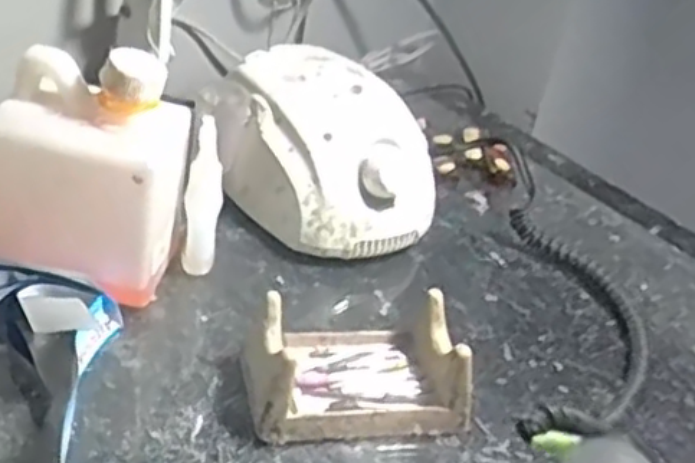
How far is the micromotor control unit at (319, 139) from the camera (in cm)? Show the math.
Edges: (219, 154), (431, 155)
True size ≈ 13.0 cm
Size in pixels = sqrt((431 - 219)^2 + (155 - 154)^2) = 212 px
Focal length ≈ 890 px
Depth = focal length * true size / size in pixels = 890 * 13.0 / 212 = 54.6 cm
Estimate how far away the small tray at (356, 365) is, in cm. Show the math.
Edges: (240, 364), (472, 362)
True size ≈ 11.0 cm
Size in pixels = sqrt((472 - 240)^2 + (364 - 362)^2) = 232 px
Depth = focal length * true size / size in pixels = 890 * 11.0 / 232 = 42.2 cm
